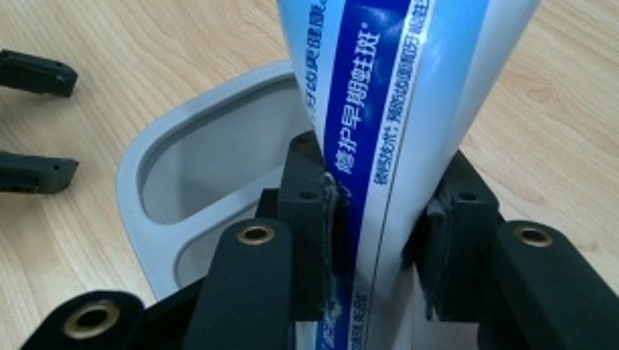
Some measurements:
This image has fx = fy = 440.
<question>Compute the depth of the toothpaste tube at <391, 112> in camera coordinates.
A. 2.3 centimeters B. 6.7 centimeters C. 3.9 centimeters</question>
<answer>B</answer>
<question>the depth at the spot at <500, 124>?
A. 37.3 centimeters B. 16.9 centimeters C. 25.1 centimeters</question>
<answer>C</answer>
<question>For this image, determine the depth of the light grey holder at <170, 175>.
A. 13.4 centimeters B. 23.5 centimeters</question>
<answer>A</answer>
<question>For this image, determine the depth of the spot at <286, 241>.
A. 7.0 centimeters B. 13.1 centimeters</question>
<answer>A</answer>
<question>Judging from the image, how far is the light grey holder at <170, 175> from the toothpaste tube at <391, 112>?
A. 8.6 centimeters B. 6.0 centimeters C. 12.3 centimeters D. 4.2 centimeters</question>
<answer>A</answer>
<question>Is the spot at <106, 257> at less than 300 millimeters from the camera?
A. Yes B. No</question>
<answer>A</answer>
